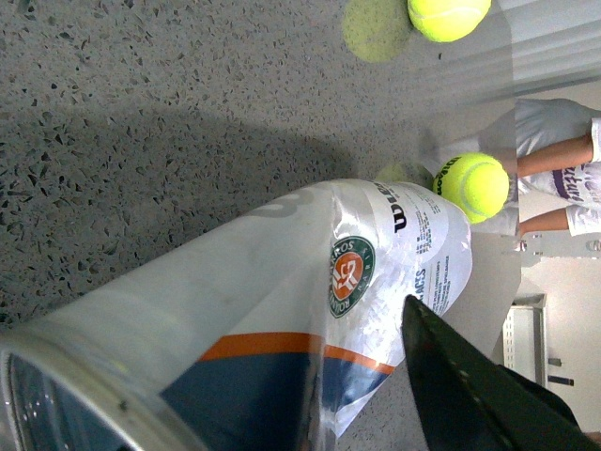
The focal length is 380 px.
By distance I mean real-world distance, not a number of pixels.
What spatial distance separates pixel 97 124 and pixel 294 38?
11.9 cm

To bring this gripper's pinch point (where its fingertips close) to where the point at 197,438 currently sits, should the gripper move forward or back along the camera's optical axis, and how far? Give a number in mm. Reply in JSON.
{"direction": "back", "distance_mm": 45}

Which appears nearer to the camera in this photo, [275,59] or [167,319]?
[167,319]

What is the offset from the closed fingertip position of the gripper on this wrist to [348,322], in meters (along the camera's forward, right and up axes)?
(0.025, 0.008, -0.010)

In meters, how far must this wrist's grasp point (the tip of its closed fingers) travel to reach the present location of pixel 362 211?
0.047

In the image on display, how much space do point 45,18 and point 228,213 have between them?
82 mm

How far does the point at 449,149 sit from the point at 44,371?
1.459 feet

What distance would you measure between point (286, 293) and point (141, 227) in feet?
0.184

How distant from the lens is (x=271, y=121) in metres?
0.174

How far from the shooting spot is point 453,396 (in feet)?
0.249

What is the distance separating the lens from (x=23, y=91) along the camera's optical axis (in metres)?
0.094

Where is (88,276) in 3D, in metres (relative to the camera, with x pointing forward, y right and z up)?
(0.106, -0.060, -0.013)

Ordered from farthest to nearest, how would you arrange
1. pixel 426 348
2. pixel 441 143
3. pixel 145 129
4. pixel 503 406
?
1. pixel 441 143
2. pixel 145 129
3. pixel 426 348
4. pixel 503 406

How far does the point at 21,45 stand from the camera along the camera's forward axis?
9.4 centimetres

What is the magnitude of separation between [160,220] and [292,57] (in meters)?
0.113

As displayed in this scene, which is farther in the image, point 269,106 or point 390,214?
point 269,106

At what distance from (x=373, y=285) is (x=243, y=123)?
0.085 metres

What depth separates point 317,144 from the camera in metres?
0.206

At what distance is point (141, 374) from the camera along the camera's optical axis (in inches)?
2.56

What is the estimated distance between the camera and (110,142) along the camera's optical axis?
0.367ft

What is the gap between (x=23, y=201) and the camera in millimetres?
94

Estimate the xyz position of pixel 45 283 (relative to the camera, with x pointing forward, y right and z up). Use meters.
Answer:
(0.098, -0.067, -0.014)

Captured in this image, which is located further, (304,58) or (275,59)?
(304,58)

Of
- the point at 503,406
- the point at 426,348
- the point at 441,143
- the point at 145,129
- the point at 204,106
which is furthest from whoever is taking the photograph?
the point at 441,143

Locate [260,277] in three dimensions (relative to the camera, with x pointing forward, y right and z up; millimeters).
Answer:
(93, -10, -12)

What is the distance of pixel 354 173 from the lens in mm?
242

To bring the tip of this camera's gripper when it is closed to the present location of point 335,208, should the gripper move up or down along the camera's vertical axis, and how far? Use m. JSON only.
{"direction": "up", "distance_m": 0.029}
